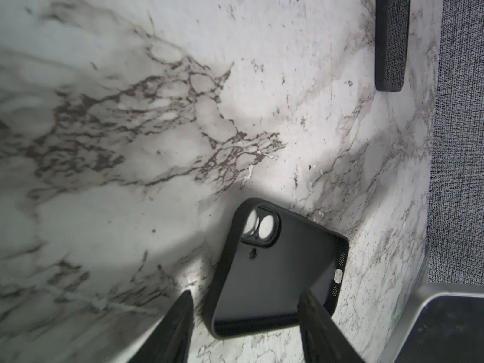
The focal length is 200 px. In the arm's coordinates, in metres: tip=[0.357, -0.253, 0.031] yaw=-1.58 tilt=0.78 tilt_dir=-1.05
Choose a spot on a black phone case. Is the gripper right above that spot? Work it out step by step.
Black phone case: at (266, 271)
Spot straight below the gripper: (220, 286)
Gap right in the image ≈ 0.039 m
Gap up in the image ≈ -0.007 m (measured parallel to the ground, though from here the point appears above the landing spot)
Image right, in the arm's axes = (cos(yaw), sin(yaw)) = (cos(-1.58), sin(-1.58)) = (-0.009, -1.000)
Image up, in the arm's axes = (-sin(yaw), cos(yaw)) = (1.000, -0.009)
Move = gap right · image right + gap up · image up = 0.039 · (-0.009, -1.000) + (-0.007) · (1.000, -0.009) = (-0.007, -0.039) m
Target = tip + move = (0.357, -0.253) + (-0.007, -0.039) = (0.350, -0.292) m
Distance to move = √((-0.007)² + (-0.039)²) = 0.040 m
Lined up (within 0.02 m)? 0.040 ≥ 0.02, so no
